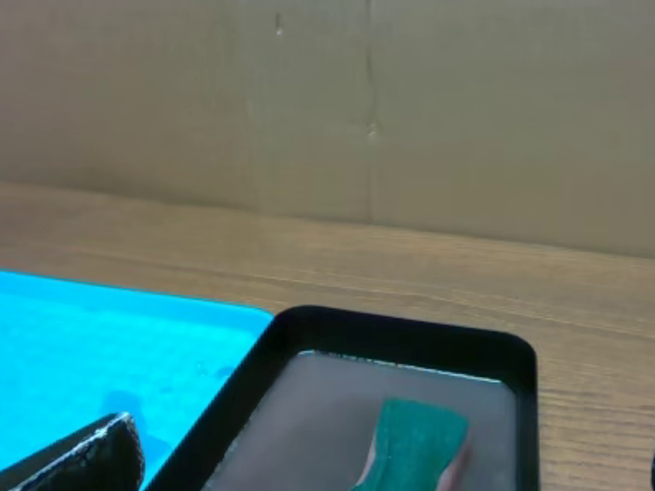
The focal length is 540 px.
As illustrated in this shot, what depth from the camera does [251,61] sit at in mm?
619

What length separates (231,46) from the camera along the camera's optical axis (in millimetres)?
620

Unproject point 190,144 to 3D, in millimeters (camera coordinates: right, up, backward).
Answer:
(-171, 129, -705)

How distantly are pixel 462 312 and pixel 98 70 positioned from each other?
548 mm

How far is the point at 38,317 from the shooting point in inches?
19.09

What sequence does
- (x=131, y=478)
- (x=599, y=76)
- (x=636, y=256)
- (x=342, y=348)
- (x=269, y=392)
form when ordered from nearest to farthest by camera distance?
1. (x=131, y=478)
2. (x=269, y=392)
3. (x=342, y=348)
4. (x=599, y=76)
5. (x=636, y=256)

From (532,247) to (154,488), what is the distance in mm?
462

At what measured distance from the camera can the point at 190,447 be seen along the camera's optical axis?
0.30 meters

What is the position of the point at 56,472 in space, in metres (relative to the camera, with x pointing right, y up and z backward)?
(-0.036, -0.031, -0.077)

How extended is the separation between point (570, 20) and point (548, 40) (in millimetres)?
26

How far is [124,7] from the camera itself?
25.64 inches

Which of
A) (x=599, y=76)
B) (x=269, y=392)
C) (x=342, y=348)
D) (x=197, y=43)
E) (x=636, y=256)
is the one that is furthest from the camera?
(x=197, y=43)

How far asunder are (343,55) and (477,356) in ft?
1.18

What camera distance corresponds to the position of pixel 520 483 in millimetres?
290

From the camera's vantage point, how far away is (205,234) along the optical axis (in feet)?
2.12

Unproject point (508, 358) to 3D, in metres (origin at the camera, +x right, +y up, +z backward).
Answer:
(0.128, -0.079, -0.363)

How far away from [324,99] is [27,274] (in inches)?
13.86

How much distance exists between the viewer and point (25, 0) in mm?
709

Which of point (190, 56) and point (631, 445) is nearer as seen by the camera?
point (631, 445)

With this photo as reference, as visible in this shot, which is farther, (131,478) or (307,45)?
(307,45)

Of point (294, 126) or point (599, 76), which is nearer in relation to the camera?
point (599, 76)

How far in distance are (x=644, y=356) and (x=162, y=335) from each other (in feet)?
1.28

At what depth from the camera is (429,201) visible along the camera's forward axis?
24.55 inches
